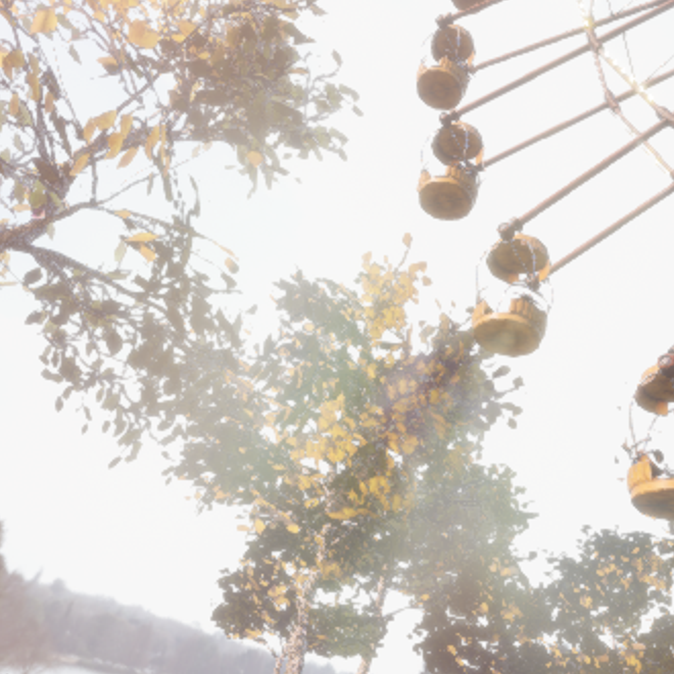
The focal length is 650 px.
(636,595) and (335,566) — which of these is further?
(335,566)

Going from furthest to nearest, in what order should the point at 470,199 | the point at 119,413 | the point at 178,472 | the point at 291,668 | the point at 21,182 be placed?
1. the point at 178,472
2. the point at 291,668
3. the point at 119,413
4. the point at 21,182
5. the point at 470,199

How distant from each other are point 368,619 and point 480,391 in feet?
59.8

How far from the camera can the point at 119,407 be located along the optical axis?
116ft

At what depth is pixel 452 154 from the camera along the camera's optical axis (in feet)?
66.8

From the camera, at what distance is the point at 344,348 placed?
23730 millimetres

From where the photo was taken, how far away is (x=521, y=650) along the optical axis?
25.8m

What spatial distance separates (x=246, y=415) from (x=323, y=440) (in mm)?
16392

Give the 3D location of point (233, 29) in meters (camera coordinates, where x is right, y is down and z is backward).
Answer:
(-3.70, -12.09, -27.61)

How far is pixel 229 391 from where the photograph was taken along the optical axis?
4398 centimetres

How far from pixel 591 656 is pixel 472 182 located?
716 inches

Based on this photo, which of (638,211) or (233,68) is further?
(233,68)

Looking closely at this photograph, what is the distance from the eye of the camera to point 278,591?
41260 mm

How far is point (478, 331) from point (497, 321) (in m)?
0.67

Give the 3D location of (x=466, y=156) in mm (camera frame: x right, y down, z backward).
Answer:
(4209, -5610, -20234)

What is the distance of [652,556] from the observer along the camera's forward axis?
25.9 meters

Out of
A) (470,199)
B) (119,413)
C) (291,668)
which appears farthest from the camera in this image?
(291,668)

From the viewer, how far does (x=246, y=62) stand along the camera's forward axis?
27.0 meters

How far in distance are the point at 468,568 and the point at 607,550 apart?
51.3ft

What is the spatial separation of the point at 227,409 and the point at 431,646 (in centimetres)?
1875

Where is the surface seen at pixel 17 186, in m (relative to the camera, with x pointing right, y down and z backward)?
(-10.78, -5.18, -25.67)

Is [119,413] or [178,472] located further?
[178,472]

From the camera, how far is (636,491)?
1062 centimetres
